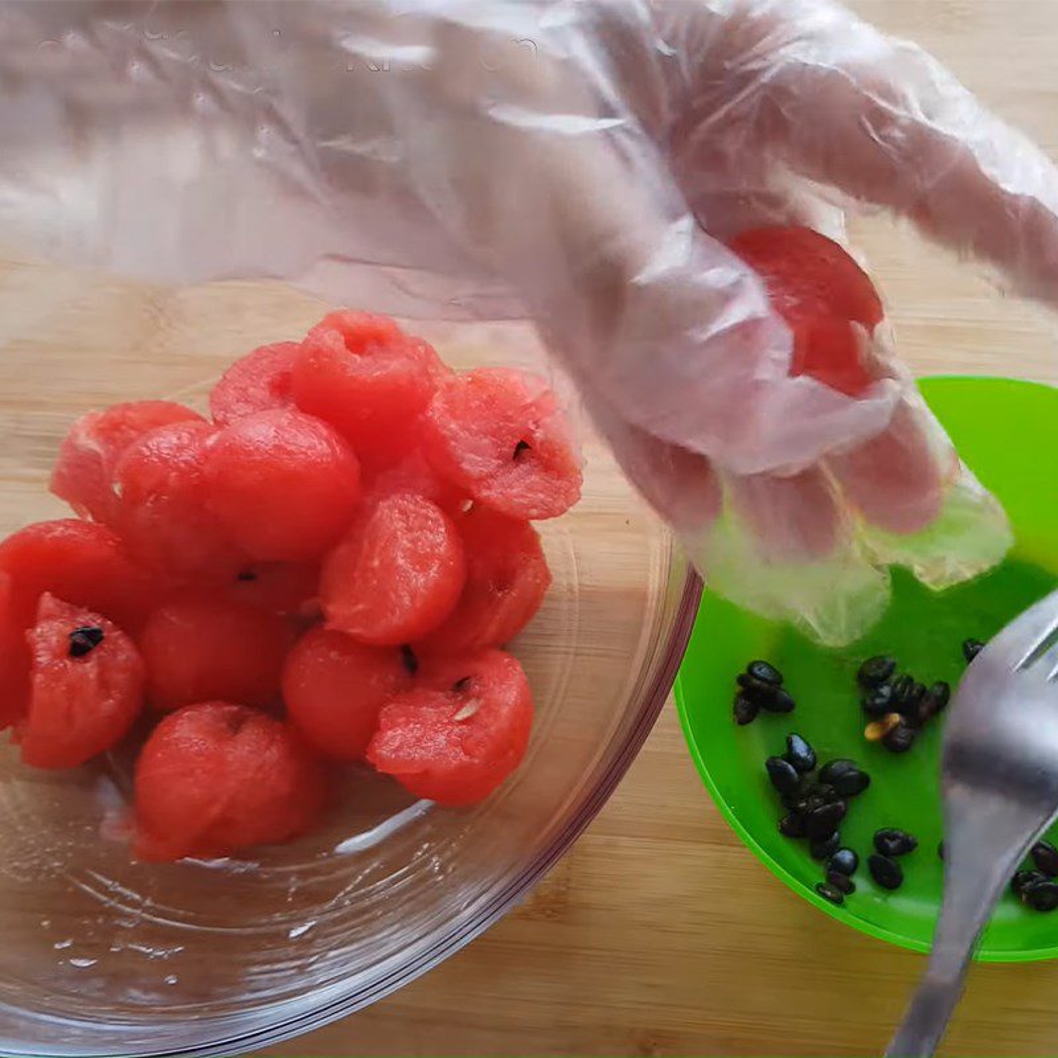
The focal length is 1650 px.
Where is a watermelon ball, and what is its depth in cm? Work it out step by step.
Position in the image: (222, 784)
Edges: (135, 799), (322, 769)
Size in pixels = √((322 - 135)² + (799 - 769)²) = 189 px
Actual size ≈ 3.0 cm
Depth = focal length × actual size / size in pixels = 1650 × 3.0 / 189 = 26.2 cm
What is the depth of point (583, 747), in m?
0.28
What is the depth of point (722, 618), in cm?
29.8
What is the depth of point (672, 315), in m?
0.24
